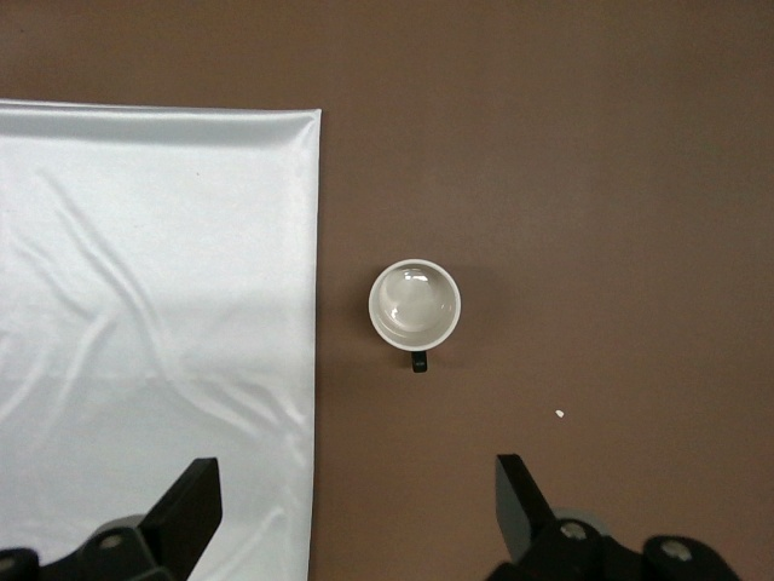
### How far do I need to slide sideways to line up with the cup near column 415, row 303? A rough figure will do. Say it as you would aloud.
right five centimetres

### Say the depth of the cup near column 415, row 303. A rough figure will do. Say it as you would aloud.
fifty-seven centimetres

